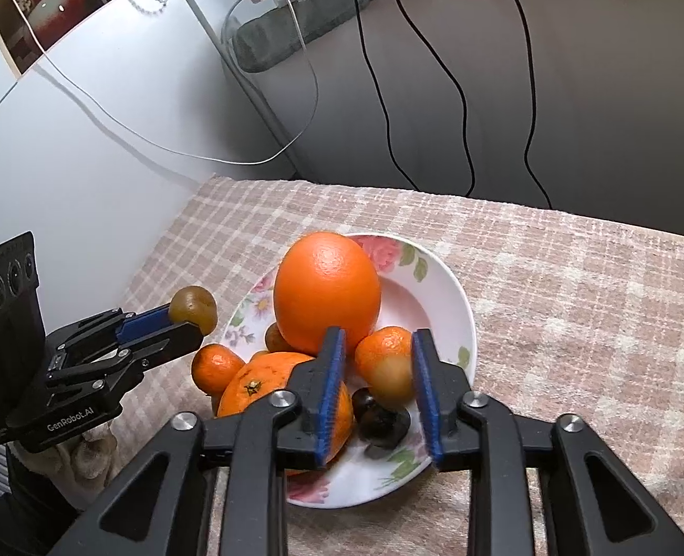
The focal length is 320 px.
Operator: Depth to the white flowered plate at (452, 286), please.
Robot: 174 mm
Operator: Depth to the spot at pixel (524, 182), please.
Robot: 334 mm
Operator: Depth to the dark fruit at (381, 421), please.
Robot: 144 mm
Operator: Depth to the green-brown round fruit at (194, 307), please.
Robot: 181 mm
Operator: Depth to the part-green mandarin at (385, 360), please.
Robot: 145 mm
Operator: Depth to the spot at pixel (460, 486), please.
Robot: 137 mm
